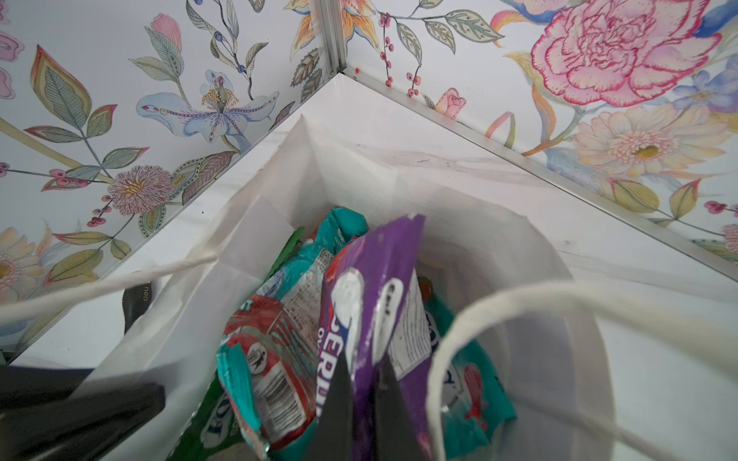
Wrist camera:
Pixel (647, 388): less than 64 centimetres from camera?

yes

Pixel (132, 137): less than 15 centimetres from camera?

no

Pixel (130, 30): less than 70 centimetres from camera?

yes

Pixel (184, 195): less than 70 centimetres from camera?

yes

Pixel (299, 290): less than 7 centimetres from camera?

no

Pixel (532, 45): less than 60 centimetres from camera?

yes

